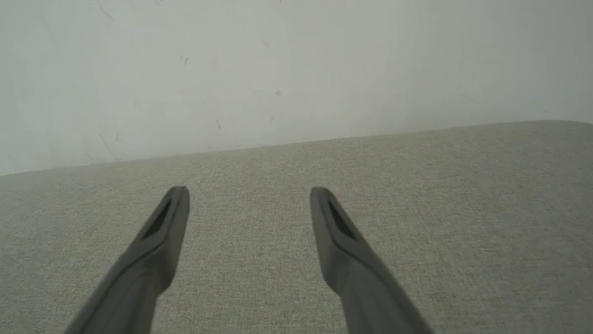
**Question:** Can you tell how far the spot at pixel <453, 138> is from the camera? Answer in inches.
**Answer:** 16.9 inches

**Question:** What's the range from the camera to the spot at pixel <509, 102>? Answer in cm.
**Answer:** 56.6 centimeters

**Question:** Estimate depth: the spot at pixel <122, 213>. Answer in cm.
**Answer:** 33.9 centimeters

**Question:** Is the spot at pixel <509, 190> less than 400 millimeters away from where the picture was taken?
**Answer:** yes

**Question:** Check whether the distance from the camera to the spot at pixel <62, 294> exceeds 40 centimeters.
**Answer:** no

